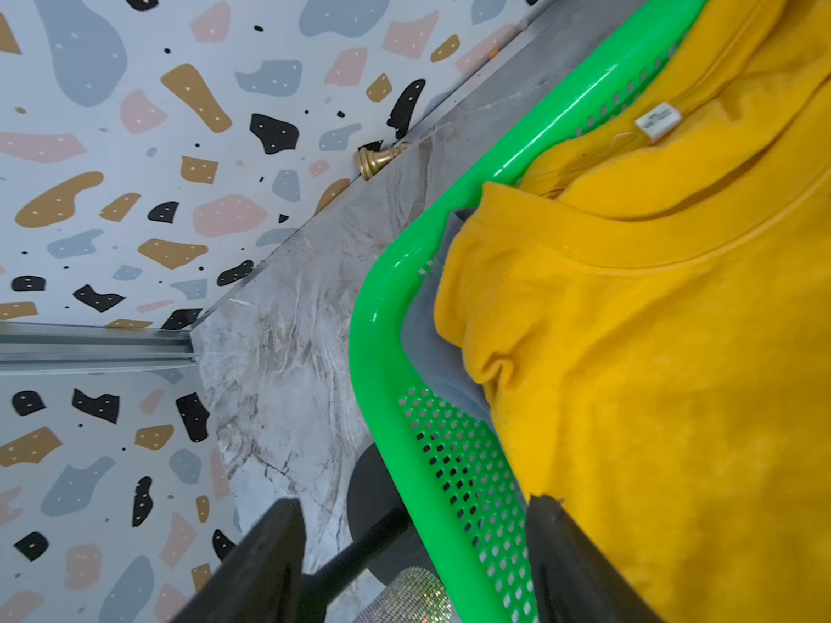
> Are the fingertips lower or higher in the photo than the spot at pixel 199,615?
higher
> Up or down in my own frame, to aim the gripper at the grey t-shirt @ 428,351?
down
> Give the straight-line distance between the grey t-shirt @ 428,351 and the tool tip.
10.9 centimeters
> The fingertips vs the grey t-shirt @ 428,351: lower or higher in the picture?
lower
